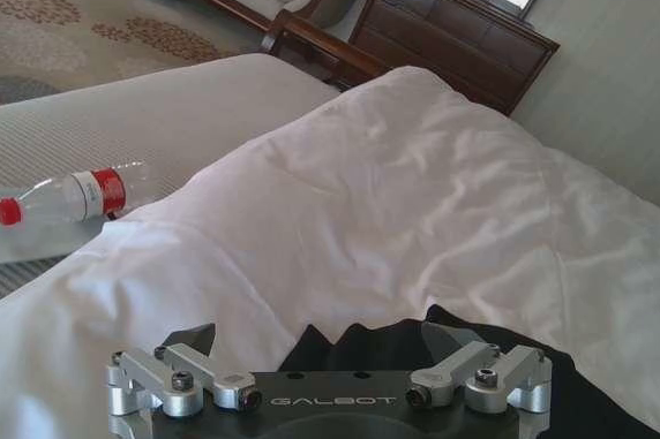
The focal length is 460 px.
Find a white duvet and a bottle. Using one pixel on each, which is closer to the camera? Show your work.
White duvet: at (402, 199), depth: about 67.2 cm
Bottle: at (79, 196), depth: about 57.9 cm
Depths: 57.9 < 67.2
Closer: bottle
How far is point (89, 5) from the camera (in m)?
2.588
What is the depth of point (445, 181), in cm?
79.7
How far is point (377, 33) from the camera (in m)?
2.905
